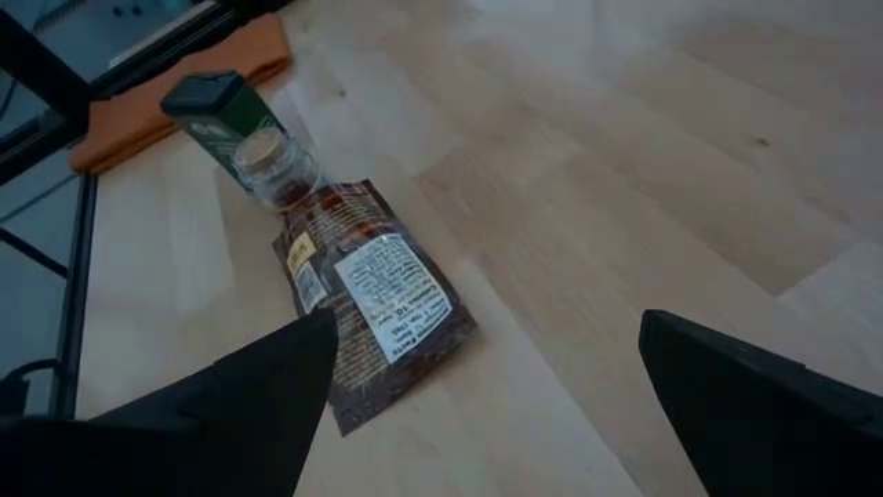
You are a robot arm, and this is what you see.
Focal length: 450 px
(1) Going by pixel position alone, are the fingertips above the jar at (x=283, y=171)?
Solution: no
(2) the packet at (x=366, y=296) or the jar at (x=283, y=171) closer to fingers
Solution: packet
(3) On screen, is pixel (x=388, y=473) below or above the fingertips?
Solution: below
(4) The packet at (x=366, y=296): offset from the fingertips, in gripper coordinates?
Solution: 5.0 cm left, then 4.7 cm down, then 11.0 cm forward
